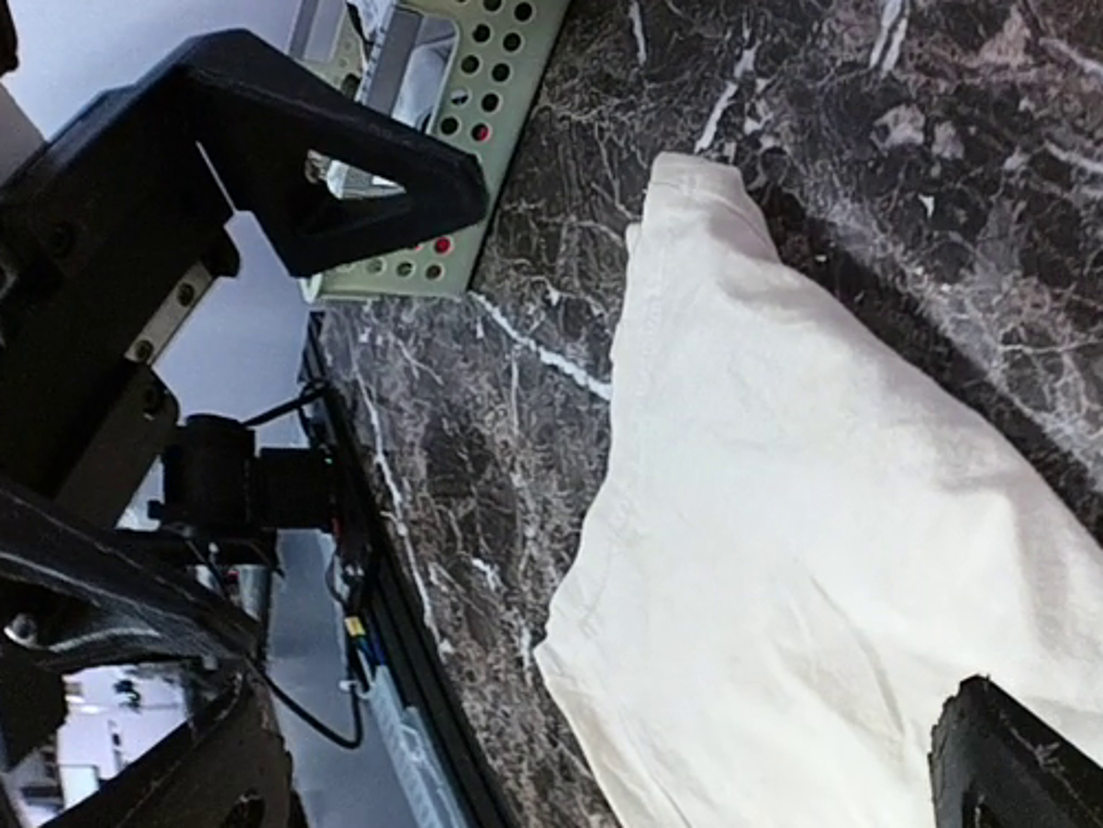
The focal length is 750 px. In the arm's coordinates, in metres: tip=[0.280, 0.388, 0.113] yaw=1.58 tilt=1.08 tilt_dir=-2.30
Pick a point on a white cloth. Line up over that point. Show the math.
White cloth: at (818, 545)
Where the gripper would land: (607, 768)
Offset right in the image ≈ -0.035 m, after correcting for the viewing angle (in raw pixels, the point is right of the landing spot)
Offset up in the image ≈ 0.028 m
Image right, in the arm's axes = (cos(yaw), sin(yaw)) = (cos(1.58), sin(1.58)) = (-0.009, 1.000)
Image up, in the arm's axes = (-sin(yaw), cos(yaw)) = (-1.000, -0.009)
Move = offset right × image right + offset up × image up = -0.035 × (-0.009, 1.000) + 0.028 × (-1.000, -0.009) = (-0.028, -0.035) m
Goal = tip + move = (0.280, 0.388) + (-0.028, -0.035) = (0.252, 0.353) m
Length of the move = √((-0.028)² + (-0.035)²) = 0.045 m
Already lined up (within 0.02 m)? 0.045 ≥ 0.02, so no
